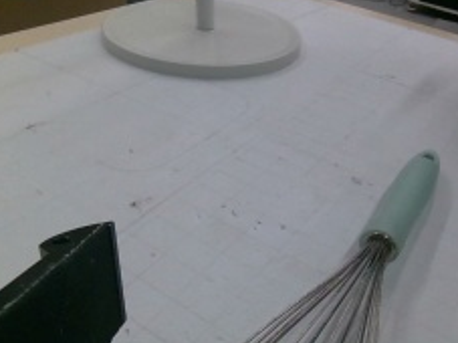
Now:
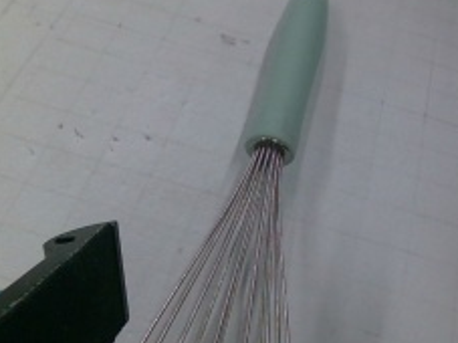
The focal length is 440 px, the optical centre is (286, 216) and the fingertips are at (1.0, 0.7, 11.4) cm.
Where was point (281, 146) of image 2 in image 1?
[390, 242]
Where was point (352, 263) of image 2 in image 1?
out of view
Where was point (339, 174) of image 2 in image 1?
[434, 286]
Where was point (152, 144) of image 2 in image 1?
[285, 231]
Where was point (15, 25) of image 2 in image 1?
[212, 146]
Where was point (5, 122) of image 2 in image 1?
[187, 195]
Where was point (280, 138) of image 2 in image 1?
[390, 235]
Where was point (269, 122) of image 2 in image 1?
[383, 223]
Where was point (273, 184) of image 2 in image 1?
[377, 272]
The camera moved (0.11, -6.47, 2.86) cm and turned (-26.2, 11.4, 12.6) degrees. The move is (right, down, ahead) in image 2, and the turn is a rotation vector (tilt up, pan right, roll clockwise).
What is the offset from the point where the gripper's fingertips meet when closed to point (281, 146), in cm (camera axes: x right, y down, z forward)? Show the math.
In image 1: (390, 242)
Lens distortion: small
Without the rotation = (390, 242) rotated by (26.2, -11.4, -12.6) degrees = (285, 18)
Parallax in y = 18 - 146 = -128 px
Pixels from centre = 18 - 216 = -198 px
Depth = (focal length * move down - pixels from centre * move ahead) / parallax = (440 * (-6.47) - (-198) * 2.86) / (-128) = (-2846.8 - (-566.28)) / (-128) = -2280.52 / (-128) = 17.8 cm
Right of the camera = (x - centre x) * depth / focal length = (281 - 286) * 17.8 / 440 = -0.2 cm
Down from the camera = (y - centre y) * depth / focal length = (146 - 216) * 17.8 / 440 = -2.8 cm
Offset = (right, down, depth) - fingertips = (-0.2, -2.8, 17.8) - (1.0, 0.7, 11.4) = (-1.2, -3.5, 6.4) cm
If I closed now, would that point be between the fingertips? no
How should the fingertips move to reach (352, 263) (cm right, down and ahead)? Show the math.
In image 1: out of view, so can't triangulate
Estimated depth ≈ 18.9 cm
Right of the camera = (x - centre x) * depth / focal length = (352 - 286) * 18.9 / 440 = 2.8 cm
Down from the camera = (y - centre y) * depth / focal length = (263 - 216) * 18.9 / 440 = 2.0 cm
Offset = (right, down, depth) - fingertips = (2.8, 2.0, 18.9) - (1.0, 0.7, 11.4) = (1.8, 1.3, 7.5) cm
If I closed now, would that point be between the fingertips? no
